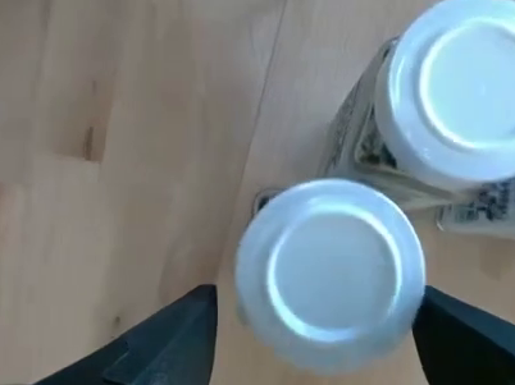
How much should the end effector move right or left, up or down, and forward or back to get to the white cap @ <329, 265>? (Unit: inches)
Right by 0.1 inches, up by 0.6 inches, back by 0.3 inches.
